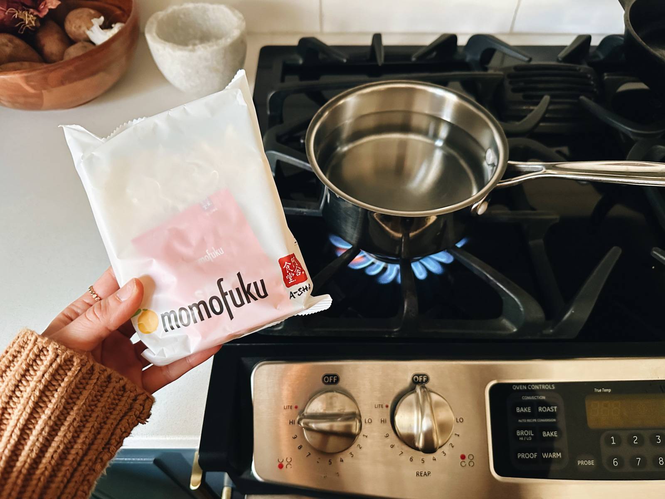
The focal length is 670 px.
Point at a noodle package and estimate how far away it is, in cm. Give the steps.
Pixel: (195, 223)
Edge pixels: (151, 117), (241, 334)
Span in pixels = √((241 - 151)² + (334 - 117)²) = 235 px
Physical span ≈ 16.5 cm
Depth = focal length · physical span / span in pixels = 670 · 16.5 / 235 = 47.0 cm
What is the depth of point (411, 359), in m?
0.484
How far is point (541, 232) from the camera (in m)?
0.556
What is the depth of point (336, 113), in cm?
59.3
